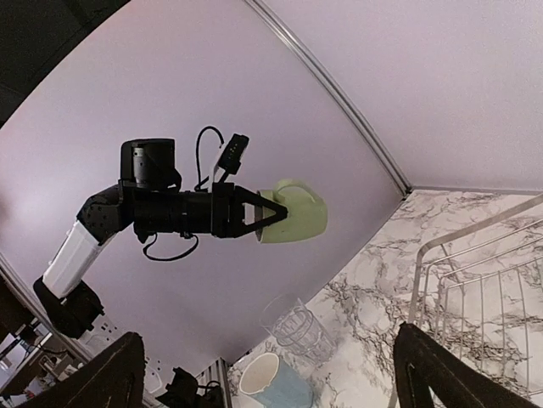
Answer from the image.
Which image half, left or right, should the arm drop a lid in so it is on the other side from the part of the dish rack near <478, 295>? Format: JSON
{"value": "left"}
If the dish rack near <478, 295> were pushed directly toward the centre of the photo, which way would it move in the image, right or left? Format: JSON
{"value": "left"}
